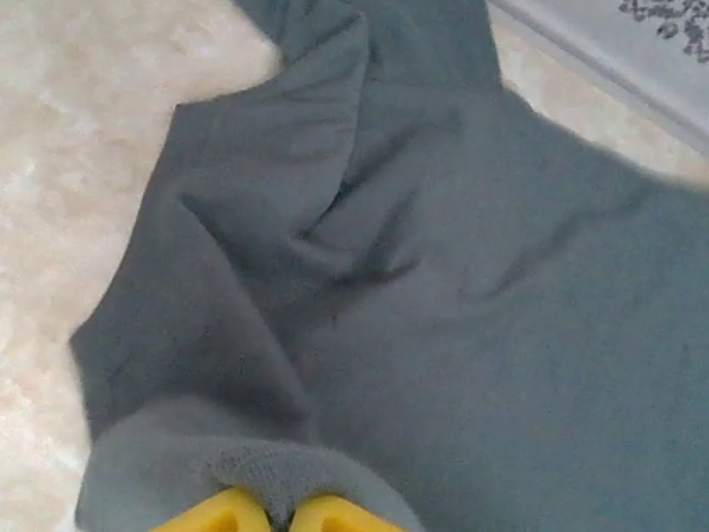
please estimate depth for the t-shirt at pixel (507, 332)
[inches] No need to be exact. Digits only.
18
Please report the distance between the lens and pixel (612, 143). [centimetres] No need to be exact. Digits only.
54
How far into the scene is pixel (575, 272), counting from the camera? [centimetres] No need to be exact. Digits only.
49
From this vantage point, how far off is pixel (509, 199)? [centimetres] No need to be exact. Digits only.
48
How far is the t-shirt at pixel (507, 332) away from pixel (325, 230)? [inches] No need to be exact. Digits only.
5
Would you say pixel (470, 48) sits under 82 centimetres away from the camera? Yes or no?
Yes
